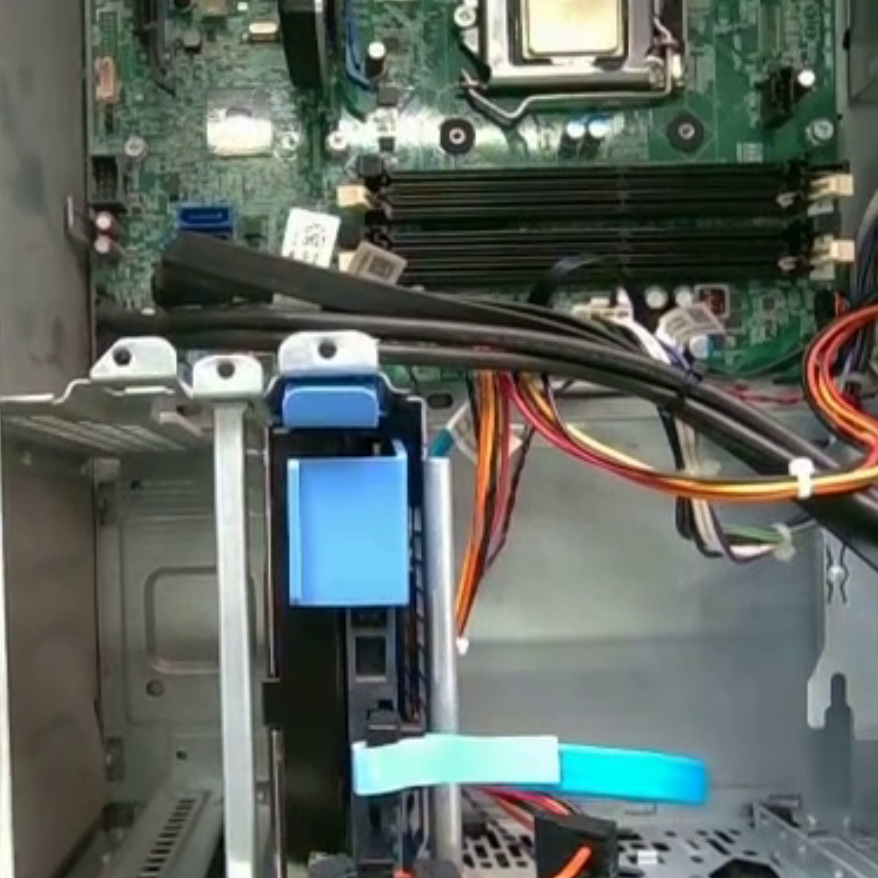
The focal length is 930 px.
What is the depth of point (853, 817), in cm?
30.6
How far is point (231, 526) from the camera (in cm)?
16.8
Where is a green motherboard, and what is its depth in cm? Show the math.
Position in the image: (198, 116)
Opposite edges: (92, 129), (834, 129)
Size in the image = 834 - 92 = 742 px
Real size ~ 24.2 cm
Depth = focal length * real size / size in the image = 930 * 24.2 / 742 = 30.3 cm
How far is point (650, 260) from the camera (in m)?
0.296
